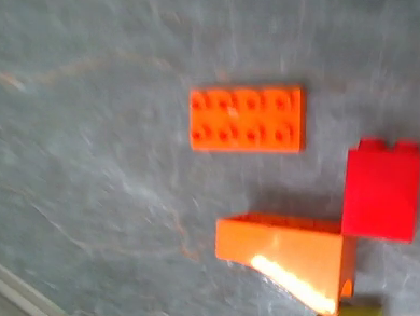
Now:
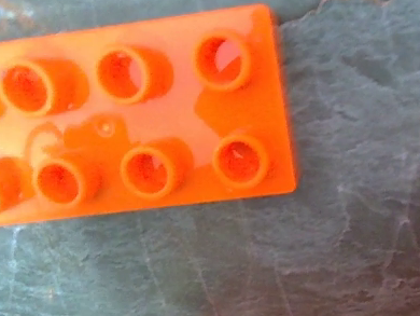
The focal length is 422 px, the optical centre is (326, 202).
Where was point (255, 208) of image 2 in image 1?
[286, 161]
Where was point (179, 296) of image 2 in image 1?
[249, 194]
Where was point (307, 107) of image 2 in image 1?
[311, 125]
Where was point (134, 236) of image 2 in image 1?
[239, 165]
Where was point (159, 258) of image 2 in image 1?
[247, 176]
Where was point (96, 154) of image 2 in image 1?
[237, 127]
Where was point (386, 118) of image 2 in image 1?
[338, 133]
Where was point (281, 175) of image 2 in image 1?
[294, 144]
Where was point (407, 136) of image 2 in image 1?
[345, 141]
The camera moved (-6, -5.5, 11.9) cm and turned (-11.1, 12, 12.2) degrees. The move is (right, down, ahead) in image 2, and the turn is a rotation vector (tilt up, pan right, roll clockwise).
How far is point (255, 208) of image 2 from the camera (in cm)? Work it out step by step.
In image 1: (286, 161)
Lens distortion: small
With the camera's turn undone = (286, 161) rotated by (11.1, -12, -12.2) degrees = (173, 93)
Disparity in y = 93 − 208 = -115 px
Pixels from centre = 93 − 202 = -109 px
Depth = (focal length × move down − pixels from centre × move ahead) / disparity = (422 × (-5.5) − (-109) × 11.9) / (-115) = (-2321 − (-1297.1)) / (-115) = -1023.9 / (-115) = 8.9 cm
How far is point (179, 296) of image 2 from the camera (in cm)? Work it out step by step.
In image 1: (249, 194)
Lens distortion: small
With the camera's turn undone = (249, 194) rotated by (11.1, -12, -12.2) degrees = (141, 136)
Disparity in y = 136 − 296 = -160 px
Pixels from centre = 136 − 202 = -66 px
Depth = (focal length × move down − pixels from centre × move ahead) / disparity = (422 × (-5.5) − (-66) × 11.9) / (-160) = (-2321 − (-785.4)) / (-160) = -1535.6 / (-160) = 9.6 cm
